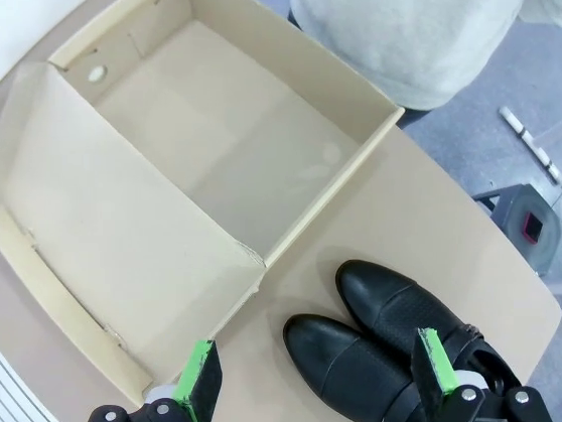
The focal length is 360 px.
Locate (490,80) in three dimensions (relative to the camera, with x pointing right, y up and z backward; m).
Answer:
(1.093, 0.701, -1.610)

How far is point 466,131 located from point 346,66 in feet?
4.661

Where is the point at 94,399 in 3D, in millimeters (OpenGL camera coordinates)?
(-232, -228, -365)

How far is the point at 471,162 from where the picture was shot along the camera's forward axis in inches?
58.38

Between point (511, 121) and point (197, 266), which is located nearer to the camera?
point (197, 266)

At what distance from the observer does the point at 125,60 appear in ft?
1.409

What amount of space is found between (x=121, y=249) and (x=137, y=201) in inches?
2.25

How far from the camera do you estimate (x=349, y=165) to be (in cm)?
32.5

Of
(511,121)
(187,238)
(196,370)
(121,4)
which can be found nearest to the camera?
(196,370)

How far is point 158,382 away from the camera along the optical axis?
0.364 m

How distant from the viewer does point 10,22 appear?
37.9cm

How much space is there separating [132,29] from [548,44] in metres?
2.538

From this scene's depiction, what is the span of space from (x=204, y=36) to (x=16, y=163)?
30.9cm

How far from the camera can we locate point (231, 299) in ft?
1.020

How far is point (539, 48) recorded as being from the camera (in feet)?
5.699

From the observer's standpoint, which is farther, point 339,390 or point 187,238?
point 339,390

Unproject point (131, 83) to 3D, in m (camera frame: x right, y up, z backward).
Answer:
(-0.205, 0.177, -0.453)

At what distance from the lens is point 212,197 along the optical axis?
0.430 meters

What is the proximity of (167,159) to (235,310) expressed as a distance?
8.69 inches

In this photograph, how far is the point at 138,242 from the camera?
327 millimetres

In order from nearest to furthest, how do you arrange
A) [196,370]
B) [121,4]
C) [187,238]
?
[196,370]
[187,238]
[121,4]

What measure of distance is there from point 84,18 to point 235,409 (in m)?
0.614

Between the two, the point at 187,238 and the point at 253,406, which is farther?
the point at 253,406
